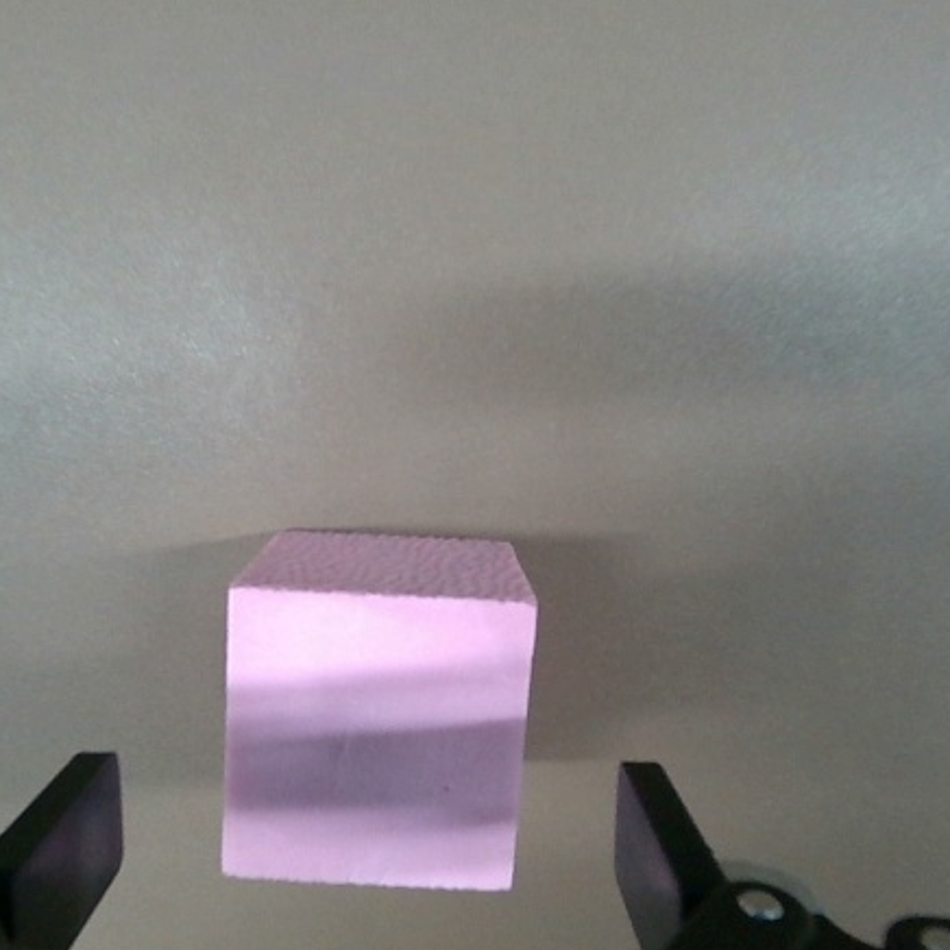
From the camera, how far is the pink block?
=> about 16.6 cm
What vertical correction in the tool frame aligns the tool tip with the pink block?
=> 2.9 cm up
